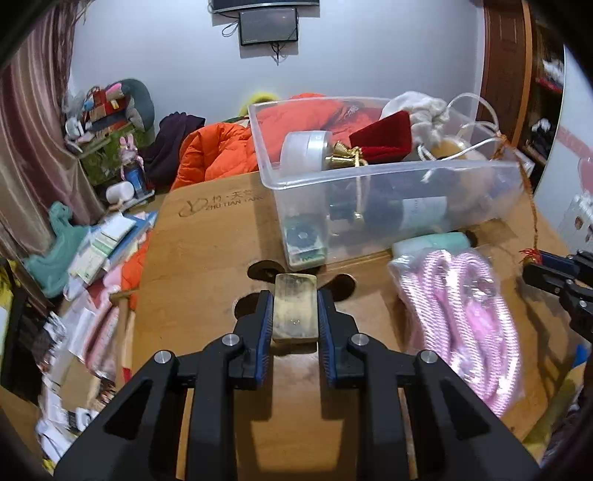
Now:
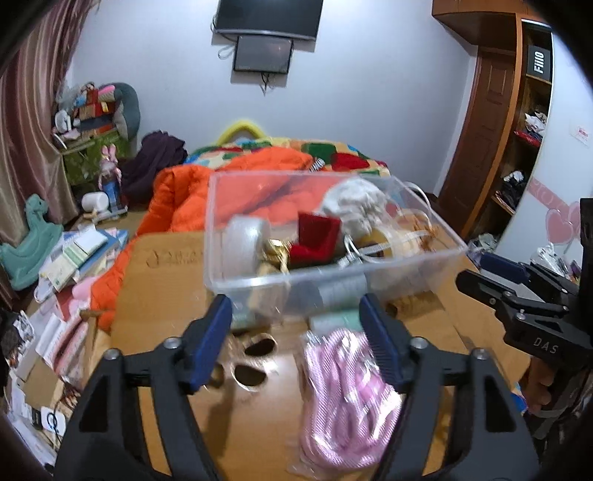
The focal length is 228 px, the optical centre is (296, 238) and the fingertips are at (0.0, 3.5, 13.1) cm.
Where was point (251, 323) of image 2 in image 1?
[320, 256]
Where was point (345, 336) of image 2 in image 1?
[444, 253]
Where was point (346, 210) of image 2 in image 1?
[412, 117]
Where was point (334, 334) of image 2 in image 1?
[430, 252]
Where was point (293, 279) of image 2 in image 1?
[375, 172]
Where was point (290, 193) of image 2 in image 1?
[337, 125]
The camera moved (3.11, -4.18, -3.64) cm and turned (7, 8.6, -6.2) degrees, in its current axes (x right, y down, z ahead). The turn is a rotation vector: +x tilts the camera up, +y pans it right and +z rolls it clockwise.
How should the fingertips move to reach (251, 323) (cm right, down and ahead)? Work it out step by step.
In image 1: (320, 256)
Lens distortion: too large to triangulate
Estimated depth ≈ 18.0 cm
Right of the camera ≈ -3.8 cm
Down from the camera ≈ 7.2 cm
From the fingertips = (right, down, depth) - fingertips = (-3.8, 7.2, 18.0) - (0.0, 3.5, 13.1) = (-3.8, 3.7, 4.9) cm
Between the fingers? no
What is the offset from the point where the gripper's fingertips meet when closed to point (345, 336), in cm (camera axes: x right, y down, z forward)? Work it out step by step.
In image 1: (444, 253)
Lens distortion: too large to triangulate
Estimated depth ≈ 16.8 cm
Right of the camera ≈ 3.9 cm
Down from the camera ≈ 7.9 cm
From the fingertips = (right, down, depth) - fingertips = (3.9, 7.9, 16.8) - (0.0, 3.5, 13.1) = (3.9, 4.4, 3.7) cm
Between the fingers? no
